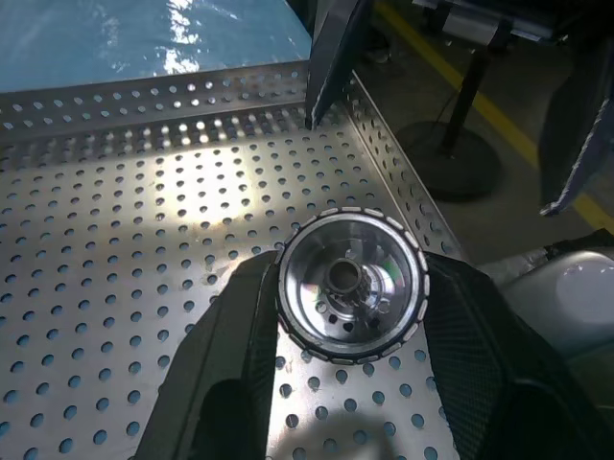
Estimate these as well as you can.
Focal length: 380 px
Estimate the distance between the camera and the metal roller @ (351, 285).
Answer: Approximately 9.2 cm.
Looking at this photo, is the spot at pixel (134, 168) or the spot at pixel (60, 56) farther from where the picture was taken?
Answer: I'd go with the spot at pixel (60, 56).
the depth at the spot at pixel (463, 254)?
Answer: It's about 20.4 cm away.
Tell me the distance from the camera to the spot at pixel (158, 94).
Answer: Maybe 30.9 cm.
